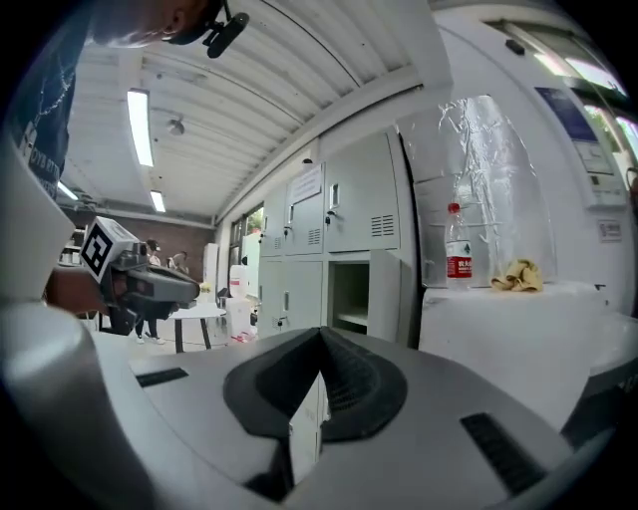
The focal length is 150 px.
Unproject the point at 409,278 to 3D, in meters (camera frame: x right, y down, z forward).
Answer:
(0.236, 0.066, 0.369)

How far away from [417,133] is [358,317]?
2.403 feet

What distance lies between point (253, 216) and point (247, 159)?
1.475 m

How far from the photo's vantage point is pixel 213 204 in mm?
3560

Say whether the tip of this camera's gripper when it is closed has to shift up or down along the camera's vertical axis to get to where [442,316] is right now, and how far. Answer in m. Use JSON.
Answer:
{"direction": "down", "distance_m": 0.081}

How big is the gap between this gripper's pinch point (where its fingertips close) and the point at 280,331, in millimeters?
767

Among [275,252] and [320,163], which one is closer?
[320,163]

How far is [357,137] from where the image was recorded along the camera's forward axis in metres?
1.063

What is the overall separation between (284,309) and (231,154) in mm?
2410

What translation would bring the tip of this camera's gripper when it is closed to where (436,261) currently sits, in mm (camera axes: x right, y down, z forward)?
(349, -31, 279)

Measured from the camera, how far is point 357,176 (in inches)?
19.98

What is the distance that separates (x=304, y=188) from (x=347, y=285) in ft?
1.667

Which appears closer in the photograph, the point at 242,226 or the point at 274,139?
the point at 274,139

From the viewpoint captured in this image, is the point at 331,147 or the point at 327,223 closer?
the point at 327,223

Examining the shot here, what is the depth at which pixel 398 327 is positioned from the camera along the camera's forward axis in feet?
1.221

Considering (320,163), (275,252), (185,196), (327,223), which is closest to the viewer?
(327,223)

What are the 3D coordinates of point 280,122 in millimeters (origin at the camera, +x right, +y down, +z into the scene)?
(-470, -1535, 1389)

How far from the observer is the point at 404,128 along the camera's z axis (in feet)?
1.497

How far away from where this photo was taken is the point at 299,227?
714 millimetres

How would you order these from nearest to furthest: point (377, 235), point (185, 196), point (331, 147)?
point (377, 235)
point (331, 147)
point (185, 196)

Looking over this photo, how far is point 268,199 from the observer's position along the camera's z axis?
987mm

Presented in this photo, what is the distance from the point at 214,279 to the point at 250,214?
214.4cm

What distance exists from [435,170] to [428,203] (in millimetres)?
121

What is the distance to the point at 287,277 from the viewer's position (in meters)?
0.741

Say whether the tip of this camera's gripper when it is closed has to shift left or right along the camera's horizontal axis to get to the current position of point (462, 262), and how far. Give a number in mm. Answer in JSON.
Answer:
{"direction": "right", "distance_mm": 352}

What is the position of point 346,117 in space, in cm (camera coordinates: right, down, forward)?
(24.1, -130.5, 113.3)

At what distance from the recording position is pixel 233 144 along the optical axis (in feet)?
5.437
